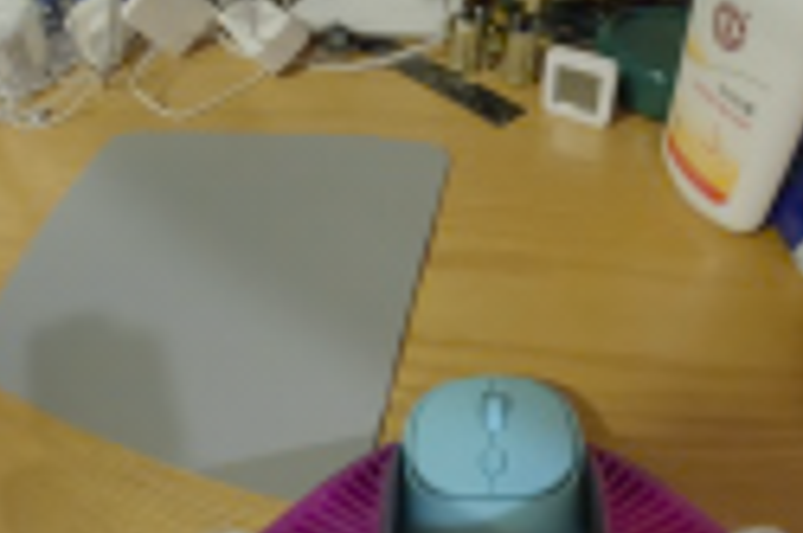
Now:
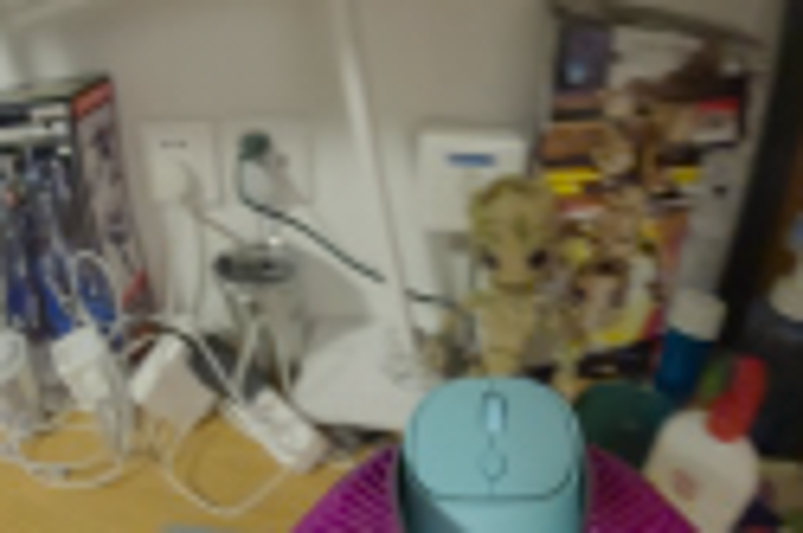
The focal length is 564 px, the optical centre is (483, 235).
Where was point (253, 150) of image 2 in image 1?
out of view
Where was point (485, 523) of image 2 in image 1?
moved
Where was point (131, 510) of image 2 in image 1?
[91, 130]
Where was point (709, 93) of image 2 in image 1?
out of view
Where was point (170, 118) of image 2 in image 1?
out of view
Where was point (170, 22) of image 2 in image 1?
out of view
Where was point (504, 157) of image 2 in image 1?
out of view
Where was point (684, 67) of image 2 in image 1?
out of view
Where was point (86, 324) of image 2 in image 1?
out of view
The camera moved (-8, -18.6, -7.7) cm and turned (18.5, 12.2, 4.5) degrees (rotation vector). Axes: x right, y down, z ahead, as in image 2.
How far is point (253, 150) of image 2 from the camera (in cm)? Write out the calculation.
Same point in image 1: out of view, so can't triangulate
Depth ≈ 48.0 cm
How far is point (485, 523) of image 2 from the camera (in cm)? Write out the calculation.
Same point in image 1: it moved, so can't triangulate
Depth ≈ 11.9 cm
